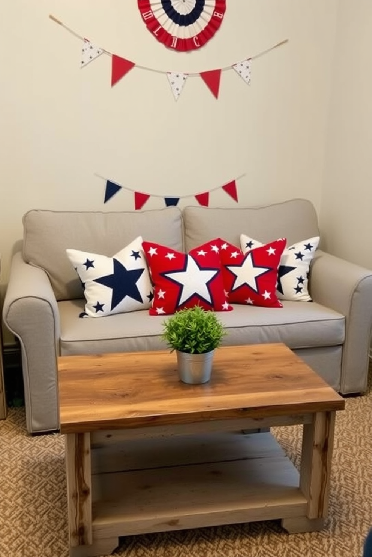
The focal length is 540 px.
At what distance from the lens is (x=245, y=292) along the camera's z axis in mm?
2619

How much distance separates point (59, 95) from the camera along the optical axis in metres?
2.79

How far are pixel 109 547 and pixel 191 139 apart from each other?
2.13 metres

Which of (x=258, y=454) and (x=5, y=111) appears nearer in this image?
(x=258, y=454)

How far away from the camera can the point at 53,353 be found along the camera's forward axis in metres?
2.14

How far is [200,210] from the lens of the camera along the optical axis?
2.89 meters

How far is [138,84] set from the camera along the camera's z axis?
9.46 ft

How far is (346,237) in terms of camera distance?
3.09 meters

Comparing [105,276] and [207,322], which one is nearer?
[207,322]

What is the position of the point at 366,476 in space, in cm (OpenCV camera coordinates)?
(66, 72, 199)

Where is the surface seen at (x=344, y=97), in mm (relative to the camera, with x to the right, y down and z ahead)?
(880, -1009, 3027)

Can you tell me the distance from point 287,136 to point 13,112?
1.51 m

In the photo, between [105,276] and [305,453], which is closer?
[305,453]

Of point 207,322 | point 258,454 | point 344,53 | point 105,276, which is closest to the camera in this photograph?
point 207,322

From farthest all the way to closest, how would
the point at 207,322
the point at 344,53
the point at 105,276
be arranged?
the point at 344,53 → the point at 105,276 → the point at 207,322

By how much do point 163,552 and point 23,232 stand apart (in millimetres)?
1762

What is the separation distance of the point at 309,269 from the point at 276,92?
104cm

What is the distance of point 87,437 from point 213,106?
2.10 metres

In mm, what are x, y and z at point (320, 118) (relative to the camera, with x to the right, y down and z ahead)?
(784, -932, 3168)

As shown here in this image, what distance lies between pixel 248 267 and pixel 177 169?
0.76m

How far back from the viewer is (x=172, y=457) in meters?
1.86

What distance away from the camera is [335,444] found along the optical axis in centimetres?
220

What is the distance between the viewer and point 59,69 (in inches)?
109
